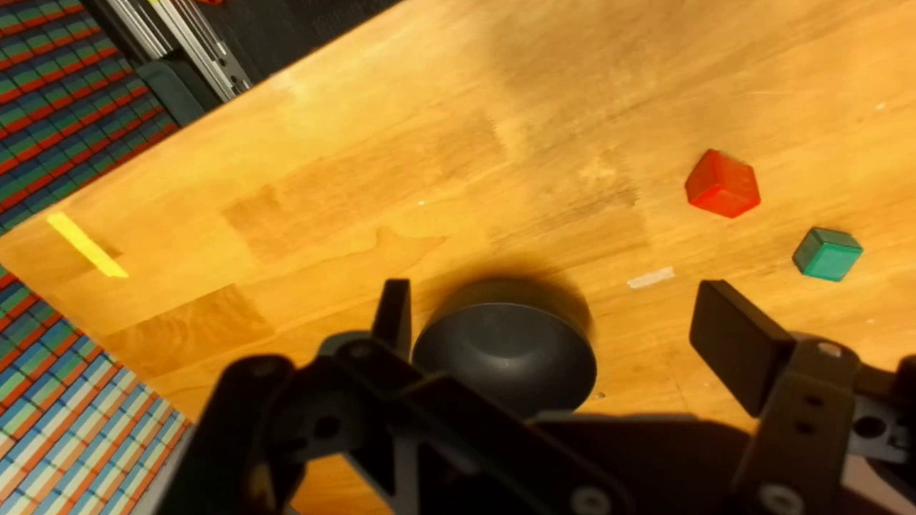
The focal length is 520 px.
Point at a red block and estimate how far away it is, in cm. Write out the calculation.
Location: (723, 183)
Opposite edges: (691, 172), (760, 201)
Apparent size = sqrt((760 - 691)^2 + (201 - 172)^2) = 75 px
Physical size ≈ 5.4 cm
Depth = focal length * physical size / apparent size = 520 * 5.4 / 75 = 37.4 cm
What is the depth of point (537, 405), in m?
0.537
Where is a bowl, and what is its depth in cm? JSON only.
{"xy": [505, 354], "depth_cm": 55.4}
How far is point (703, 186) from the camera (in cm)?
39.6
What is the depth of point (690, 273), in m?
0.479
